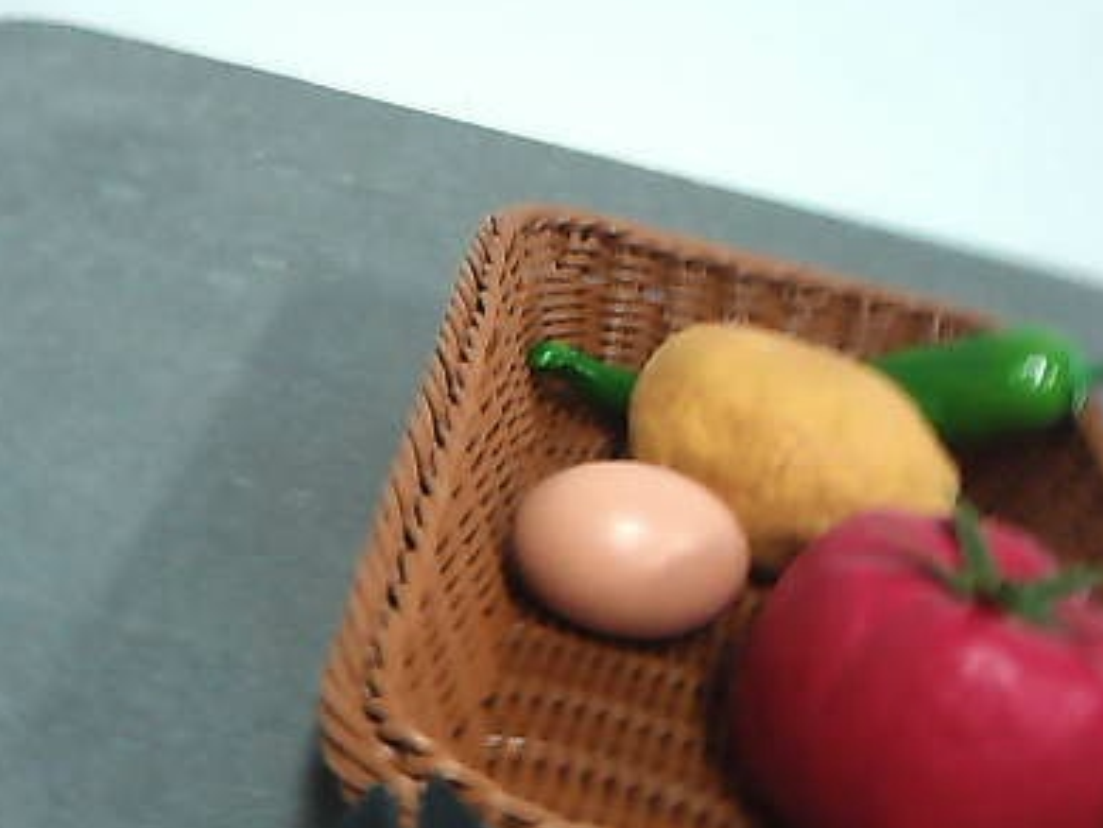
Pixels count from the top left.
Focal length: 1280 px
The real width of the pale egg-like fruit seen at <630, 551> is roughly 5.8 centimetres.
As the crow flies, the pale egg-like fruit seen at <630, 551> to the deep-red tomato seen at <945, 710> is 8.7 centimetres.
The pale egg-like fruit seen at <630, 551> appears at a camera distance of 30.6 centimetres.
